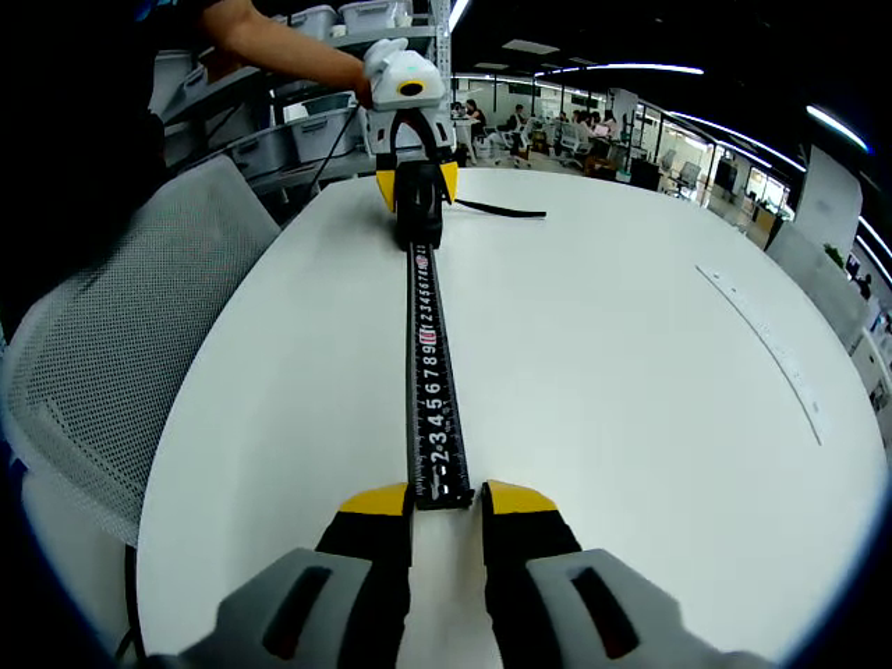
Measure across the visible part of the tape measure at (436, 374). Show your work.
Real size ≈ 2.5 cm
Endpoints: (407, 380), (452, 372)
Size in the image = sqrt((452 - 407)^2 + (380 - 372)^2) = 46 px
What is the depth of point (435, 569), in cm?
9.9
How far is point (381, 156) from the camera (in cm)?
27.8
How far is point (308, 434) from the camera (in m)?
0.14
